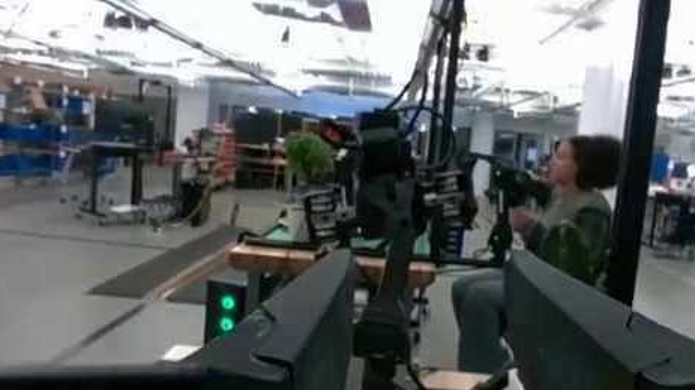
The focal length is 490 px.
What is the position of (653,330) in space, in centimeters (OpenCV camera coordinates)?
(4.3, 1.9, 6.5)

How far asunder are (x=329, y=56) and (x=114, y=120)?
2628mm

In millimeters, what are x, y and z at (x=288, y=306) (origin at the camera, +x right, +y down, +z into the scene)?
(-9, 17, 77)

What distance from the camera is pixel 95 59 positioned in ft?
19.588

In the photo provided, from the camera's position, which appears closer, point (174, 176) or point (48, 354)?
point (48, 354)

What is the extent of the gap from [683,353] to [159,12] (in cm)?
657.2

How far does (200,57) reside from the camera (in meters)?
5.972

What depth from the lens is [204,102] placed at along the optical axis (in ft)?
19.753

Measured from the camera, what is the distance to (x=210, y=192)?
605.9 cm

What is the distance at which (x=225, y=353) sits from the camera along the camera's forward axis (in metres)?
0.064

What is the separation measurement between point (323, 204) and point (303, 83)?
5.477 metres

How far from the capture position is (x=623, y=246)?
69.8 centimetres

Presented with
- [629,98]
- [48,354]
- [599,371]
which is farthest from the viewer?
[48,354]

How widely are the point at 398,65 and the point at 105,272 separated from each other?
3673 mm

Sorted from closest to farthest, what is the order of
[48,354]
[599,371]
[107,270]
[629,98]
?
[599,371] → [629,98] → [48,354] → [107,270]

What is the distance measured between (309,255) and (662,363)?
74.50 inches

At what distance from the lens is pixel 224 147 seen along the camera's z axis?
6.039 metres

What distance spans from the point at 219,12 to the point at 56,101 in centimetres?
211.0

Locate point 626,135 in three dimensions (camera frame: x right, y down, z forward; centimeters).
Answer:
(42.3, -9.0, 69.5)

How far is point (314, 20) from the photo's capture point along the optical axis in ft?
18.401

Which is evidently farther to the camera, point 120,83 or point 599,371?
point 120,83

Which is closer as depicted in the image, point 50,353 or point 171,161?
point 50,353

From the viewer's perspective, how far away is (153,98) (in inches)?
235.51
